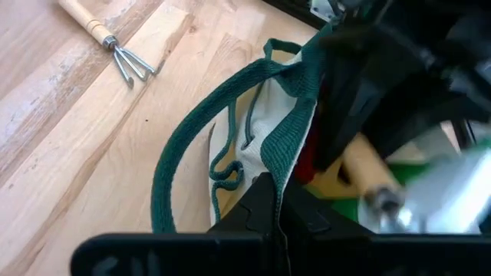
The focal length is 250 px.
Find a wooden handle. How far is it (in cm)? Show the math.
Position in the image: (370, 175)
Edges: (351, 182), (382, 160)
Span in the image = √((382 − 351)² + (182 − 160)²) = 38 px
Actual span ≈ 2.0 cm
Depth = focal length × actual span ÷ span in the image = 250 × 2.0 ÷ 38 = 13.2 cm
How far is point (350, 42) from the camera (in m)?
0.121
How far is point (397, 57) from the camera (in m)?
0.115
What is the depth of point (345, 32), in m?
0.122
